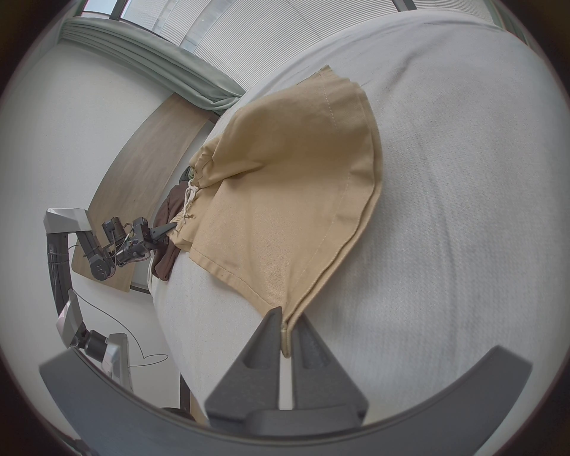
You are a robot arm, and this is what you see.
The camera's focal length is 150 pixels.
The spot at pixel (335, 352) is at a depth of 72 mm.
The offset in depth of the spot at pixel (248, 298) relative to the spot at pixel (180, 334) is -77 mm.
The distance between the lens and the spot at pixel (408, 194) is 77 mm.
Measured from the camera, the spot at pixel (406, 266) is 67 mm away.
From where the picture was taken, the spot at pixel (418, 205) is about 71 mm away.
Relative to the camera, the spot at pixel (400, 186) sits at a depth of 82 mm.
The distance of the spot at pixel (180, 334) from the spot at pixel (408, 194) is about 356 mm.
